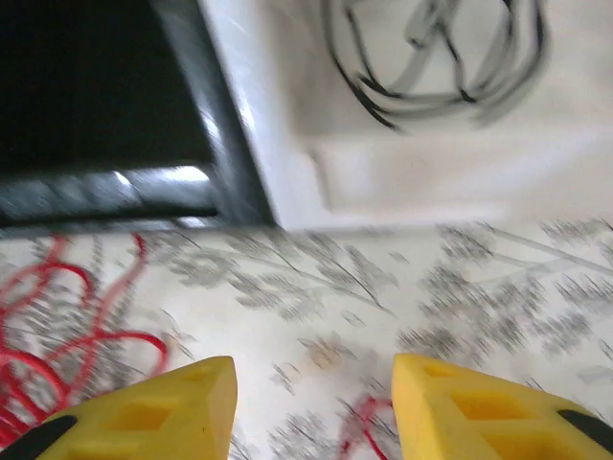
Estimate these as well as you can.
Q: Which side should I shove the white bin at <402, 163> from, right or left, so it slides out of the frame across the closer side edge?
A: Left
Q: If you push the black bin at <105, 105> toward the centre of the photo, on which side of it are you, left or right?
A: Left
